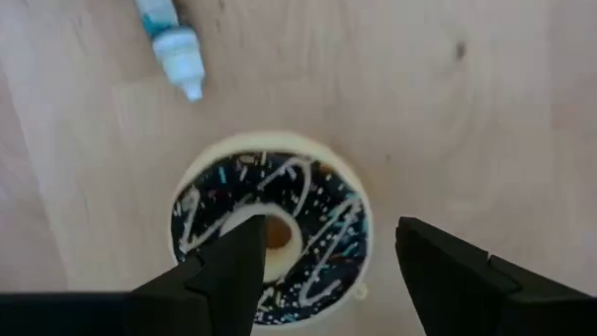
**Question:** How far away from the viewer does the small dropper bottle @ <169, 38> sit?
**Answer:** about 0.130 m

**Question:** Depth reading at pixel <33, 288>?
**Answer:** about 0.165 m

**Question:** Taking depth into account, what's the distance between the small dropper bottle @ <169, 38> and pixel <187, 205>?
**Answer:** about 0.068 m

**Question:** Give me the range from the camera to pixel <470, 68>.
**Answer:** about 0.134 m

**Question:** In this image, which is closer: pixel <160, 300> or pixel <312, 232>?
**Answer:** pixel <160, 300>

